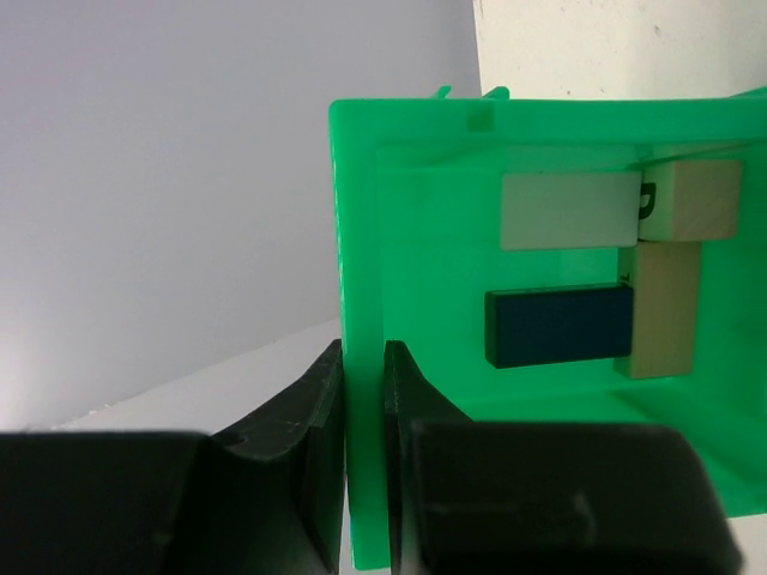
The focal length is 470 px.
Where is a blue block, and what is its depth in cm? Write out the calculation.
Location: (560, 326)
Edge pixels: (557, 288), (562, 361)
Size in pixels = sqrt((562 - 557)^2 + (361 - 288)^2) = 73 px
Physical size ≈ 3.1 cm
Distance = focal length * physical size / size in pixels = 470 * 3.1 / 73 = 20.0 cm
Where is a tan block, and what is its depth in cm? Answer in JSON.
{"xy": [701, 200], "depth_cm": 16.8}
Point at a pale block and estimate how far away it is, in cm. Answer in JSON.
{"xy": [567, 211], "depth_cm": 18.8}
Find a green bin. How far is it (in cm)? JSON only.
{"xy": [360, 216], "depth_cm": 11.2}
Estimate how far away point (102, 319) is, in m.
0.70
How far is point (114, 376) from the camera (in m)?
0.78
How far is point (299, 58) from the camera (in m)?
0.47
